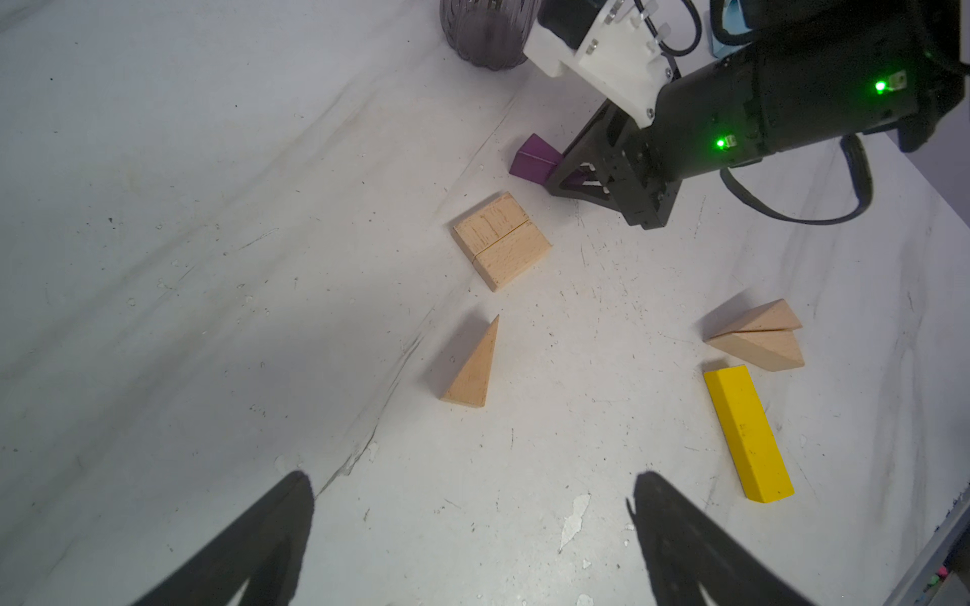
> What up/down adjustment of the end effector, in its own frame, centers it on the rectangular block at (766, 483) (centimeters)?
down by 13.3 cm
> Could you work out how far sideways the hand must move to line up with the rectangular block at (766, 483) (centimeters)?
right by 20.8 cm
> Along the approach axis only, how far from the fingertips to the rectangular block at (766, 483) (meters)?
0.100 m
